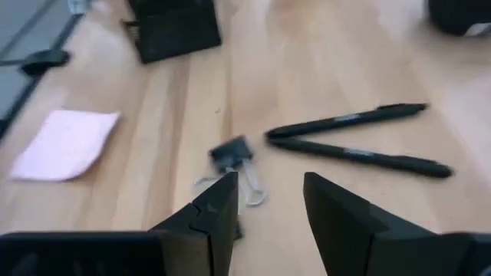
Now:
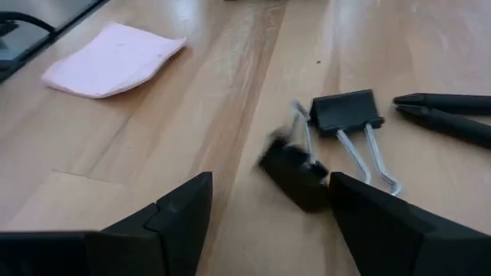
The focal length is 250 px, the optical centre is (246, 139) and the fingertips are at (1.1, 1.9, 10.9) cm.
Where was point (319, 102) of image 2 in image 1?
[214, 151]
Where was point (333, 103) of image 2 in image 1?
[221, 149]
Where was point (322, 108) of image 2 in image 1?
[216, 155]
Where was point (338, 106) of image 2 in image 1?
[225, 151]
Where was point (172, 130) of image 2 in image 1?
[124, 194]
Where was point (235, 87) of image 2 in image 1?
[161, 147]
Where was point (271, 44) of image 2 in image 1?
[182, 102]
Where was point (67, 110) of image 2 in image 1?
[42, 195]
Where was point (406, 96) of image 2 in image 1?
[269, 131]
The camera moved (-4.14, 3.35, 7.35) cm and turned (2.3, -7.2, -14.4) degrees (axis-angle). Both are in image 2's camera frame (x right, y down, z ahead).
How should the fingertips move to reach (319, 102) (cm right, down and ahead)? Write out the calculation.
Same point in image 1: (214, 151)
Lens distortion: small
With the camera's turn undone = (214, 151) rotated by (-2.3, 7.2, 14.4) degrees = (242, 156)
Parallax in x = 242 − 319 = -77 px
Pixels from centre = 242 − 246 = -4 px
Depth = (focal length × move right − pixels from centre × move ahead) / parallax = (250 × (-4.14) − (-4) × 7.35) / (-77) = (-1035 − (-29.4)) / (-77) = -1005.6 / (-77) = 13.1 cm
Right of the camera = (x − centre x) × depth / focal length = (319 − 246) × 13.1 / 250 = 3.8 cm
Down from the camera = (y − centre y) × depth / focal length = (102 − 139) × 13.1 / 250 = -1.9 cm
From the fingertips = (right, down, depth) − fingertips = (3.8, -1.9, 13.1) − (1.1, 1.9, 10.9) = (2.7, -3.8, 2.2) cm
Between the fingers? no
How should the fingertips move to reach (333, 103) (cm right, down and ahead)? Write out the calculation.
Same point in image 1: (221, 149)
Lens distortion: small
With the camera's turn undone = (221, 149) rotated by (-2.3, 7.2, 14.4) degrees = (249, 156)
Parallax in x = 249 − 333 = -84 px
Pixels from centre = 249 − 246 = 3 px
Depth = (focal length × move right − pixels from centre × move ahead) / parallax = (250 × (-4.14) − 3 × 7.35) / (-84) = (-1035 − 22.05) / (-84) = -1057.05 / (-84) = 12.6 cm
Right of the camera = (x − centre x) × depth / focal length = (333 − 246) × 12.6 / 250 = 4.4 cm
Down from the camera = (y − centre y) × depth / focal length = (103 − 139) × 12.6 / 250 = -1.8 cm
From the fingertips = (right, down, depth) − fingertips = (4.4, -1.8, 12.6) − (1.1, 1.9, 10.9) = (3.3, -3.7, 1.7) cm
Between the fingers? no
